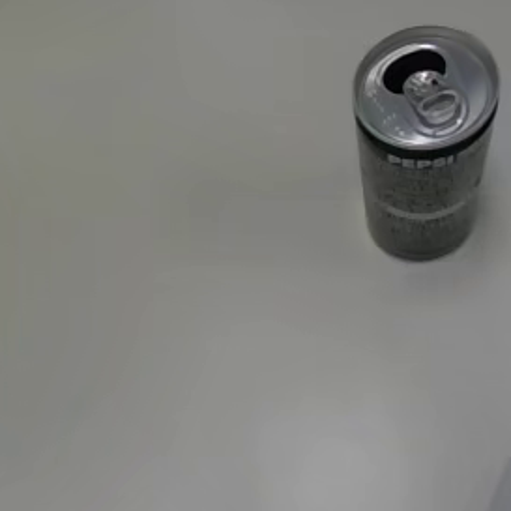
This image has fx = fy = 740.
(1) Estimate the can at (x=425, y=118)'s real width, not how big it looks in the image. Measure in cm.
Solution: 4.7 cm
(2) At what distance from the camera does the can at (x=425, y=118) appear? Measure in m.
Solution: 0.262 m
